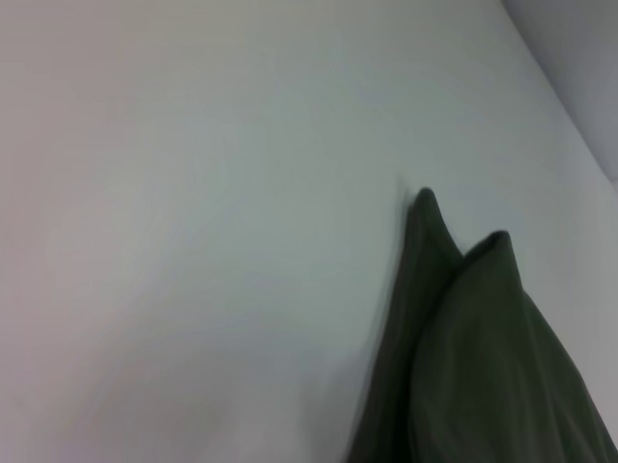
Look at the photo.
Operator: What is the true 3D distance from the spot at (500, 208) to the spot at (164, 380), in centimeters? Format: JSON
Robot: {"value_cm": 36.0}
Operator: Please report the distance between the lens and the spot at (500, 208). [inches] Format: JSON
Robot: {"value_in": 18.2}
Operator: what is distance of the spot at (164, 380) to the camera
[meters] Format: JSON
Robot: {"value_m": 0.167}
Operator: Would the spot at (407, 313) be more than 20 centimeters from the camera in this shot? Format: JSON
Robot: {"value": true}
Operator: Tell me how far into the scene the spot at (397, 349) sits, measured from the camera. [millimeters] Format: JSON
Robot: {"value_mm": 259}
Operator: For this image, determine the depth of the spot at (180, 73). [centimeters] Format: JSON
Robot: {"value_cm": 22.6}
